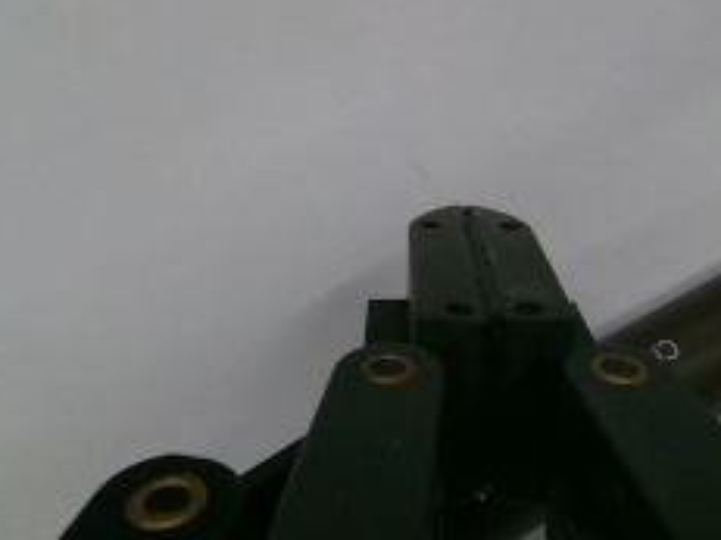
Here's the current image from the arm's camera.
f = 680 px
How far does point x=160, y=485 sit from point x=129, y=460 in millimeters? 61 mm
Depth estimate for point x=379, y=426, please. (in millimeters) 63 mm
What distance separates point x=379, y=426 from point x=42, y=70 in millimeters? 138 mm
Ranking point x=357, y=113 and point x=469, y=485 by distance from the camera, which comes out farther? Point x=357, y=113
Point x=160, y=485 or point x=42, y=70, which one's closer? Point x=160, y=485
